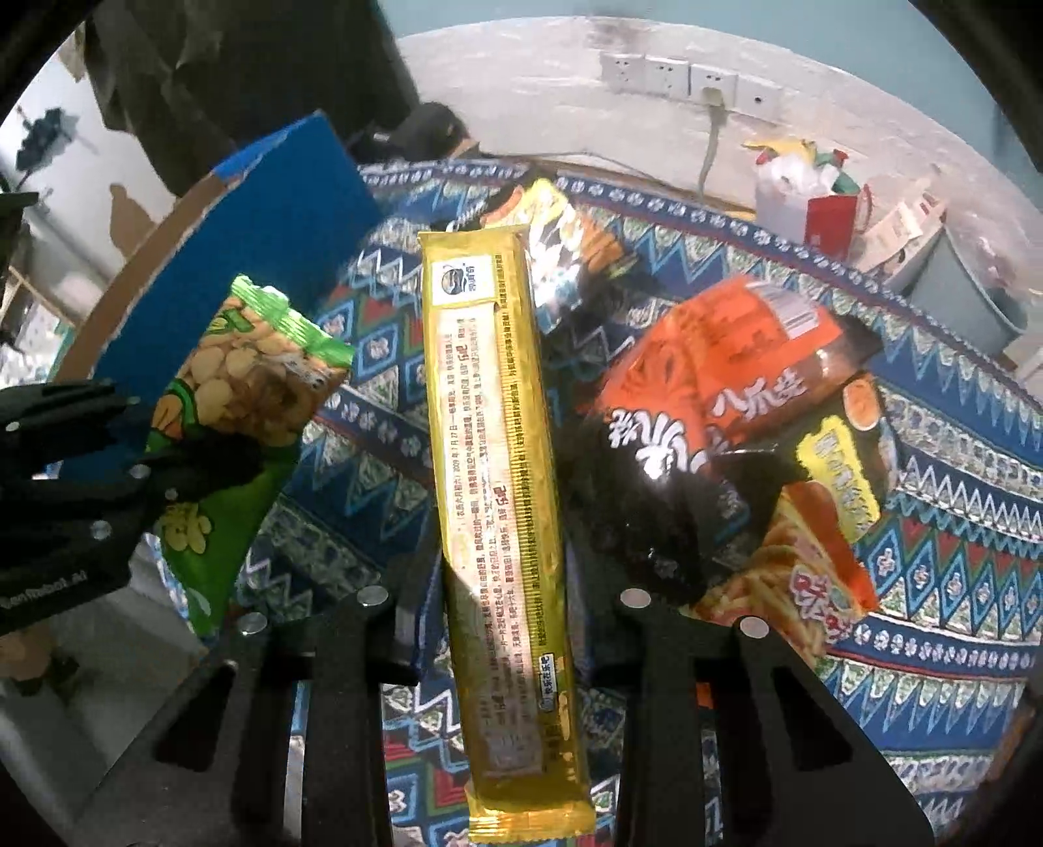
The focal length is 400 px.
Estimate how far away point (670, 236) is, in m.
0.22
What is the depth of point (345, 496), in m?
0.20
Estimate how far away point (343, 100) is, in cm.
62.4
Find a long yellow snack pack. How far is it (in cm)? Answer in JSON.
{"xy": [497, 456], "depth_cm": 10.0}
